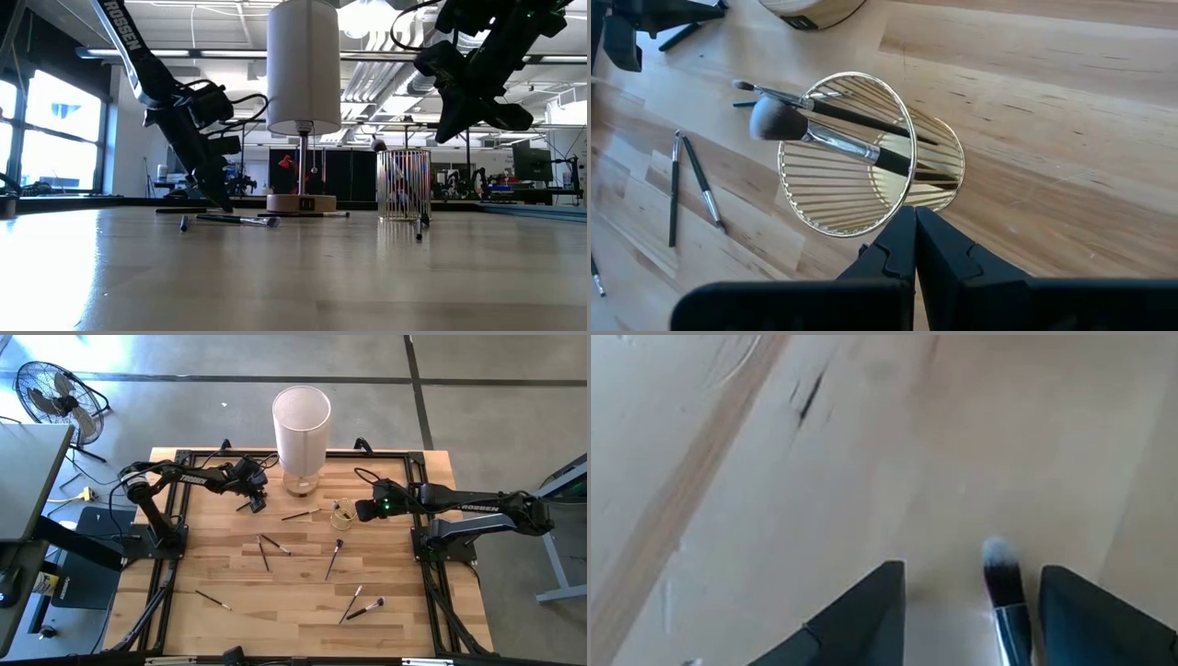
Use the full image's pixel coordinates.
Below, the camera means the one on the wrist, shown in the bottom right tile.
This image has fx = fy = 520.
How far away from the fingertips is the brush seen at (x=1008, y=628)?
around 1 cm
